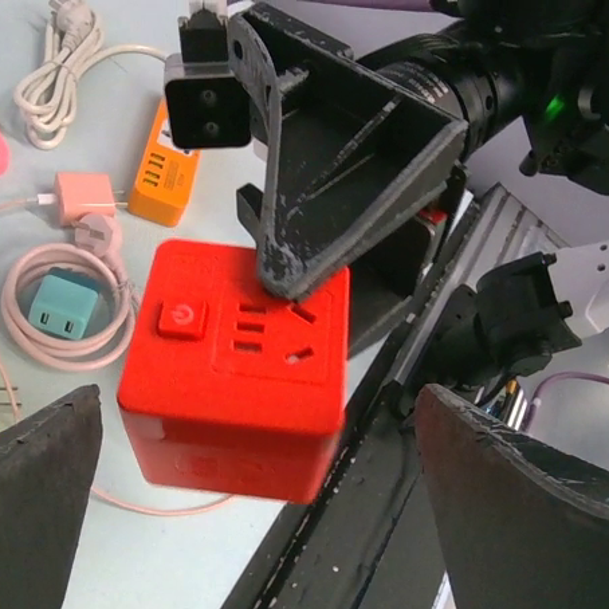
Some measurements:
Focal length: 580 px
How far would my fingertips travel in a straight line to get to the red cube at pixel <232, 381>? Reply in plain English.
roughly 0.7 cm
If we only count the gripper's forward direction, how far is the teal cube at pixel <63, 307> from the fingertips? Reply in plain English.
Approx. 19.5 cm.
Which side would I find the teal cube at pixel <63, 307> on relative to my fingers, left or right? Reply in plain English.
Left, judging by the image.
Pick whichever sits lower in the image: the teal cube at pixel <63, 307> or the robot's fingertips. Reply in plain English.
The robot's fingertips are lower in the image.
